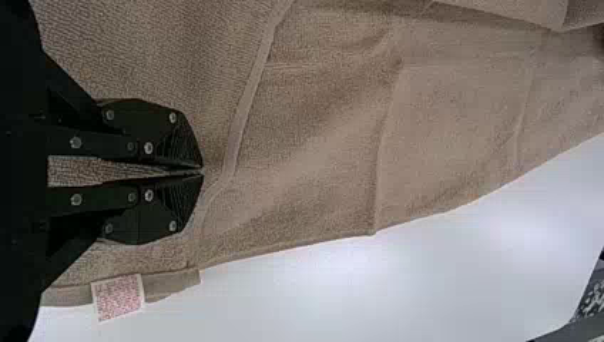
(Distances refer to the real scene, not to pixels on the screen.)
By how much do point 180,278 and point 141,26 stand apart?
0.19 meters

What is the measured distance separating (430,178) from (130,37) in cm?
28.8

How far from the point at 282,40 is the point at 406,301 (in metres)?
0.32

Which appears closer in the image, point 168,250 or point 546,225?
point 168,250

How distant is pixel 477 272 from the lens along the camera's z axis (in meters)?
0.41

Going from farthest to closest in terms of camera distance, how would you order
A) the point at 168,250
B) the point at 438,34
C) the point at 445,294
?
the point at 445,294
the point at 438,34
the point at 168,250

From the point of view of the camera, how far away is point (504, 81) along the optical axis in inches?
12.74

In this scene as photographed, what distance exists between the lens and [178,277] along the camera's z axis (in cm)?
24.9

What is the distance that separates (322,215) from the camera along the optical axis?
0.29 metres

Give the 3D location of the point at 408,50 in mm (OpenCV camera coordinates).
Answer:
(89, -104, 269)

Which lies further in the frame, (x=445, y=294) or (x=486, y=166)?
(x=445, y=294)

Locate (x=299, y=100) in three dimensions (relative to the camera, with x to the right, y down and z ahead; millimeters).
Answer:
(-5, -55, 246)

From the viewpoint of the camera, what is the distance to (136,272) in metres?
0.24

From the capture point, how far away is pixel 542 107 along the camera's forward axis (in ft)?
1.16

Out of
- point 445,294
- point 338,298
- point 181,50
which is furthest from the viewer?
point 445,294

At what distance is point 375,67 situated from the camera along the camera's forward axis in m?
0.26

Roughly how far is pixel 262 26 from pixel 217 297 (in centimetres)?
22.5

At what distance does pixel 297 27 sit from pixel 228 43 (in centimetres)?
5.3

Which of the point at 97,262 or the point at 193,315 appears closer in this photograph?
the point at 97,262

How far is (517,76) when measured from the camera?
327 mm

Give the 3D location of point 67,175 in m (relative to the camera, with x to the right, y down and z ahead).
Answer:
(-0.149, 0.004, 0.191)

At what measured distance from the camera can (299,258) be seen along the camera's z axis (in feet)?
0.96

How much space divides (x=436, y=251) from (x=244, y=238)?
234mm
